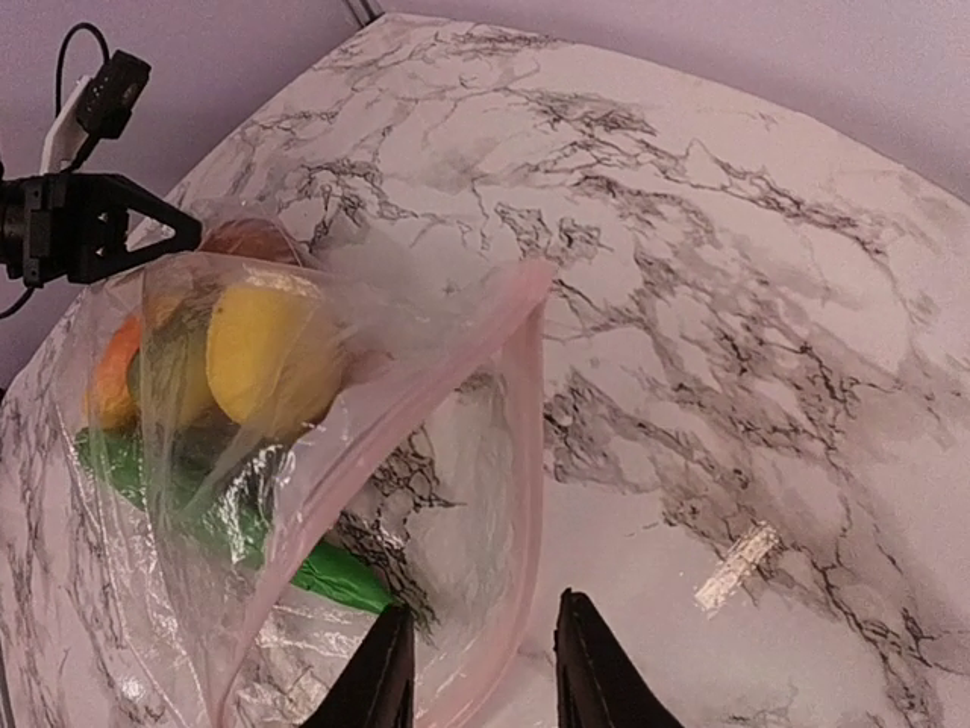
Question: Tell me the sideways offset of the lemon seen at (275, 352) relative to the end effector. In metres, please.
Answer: Just about 0.092 m left.

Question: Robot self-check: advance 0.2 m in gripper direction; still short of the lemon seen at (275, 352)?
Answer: No

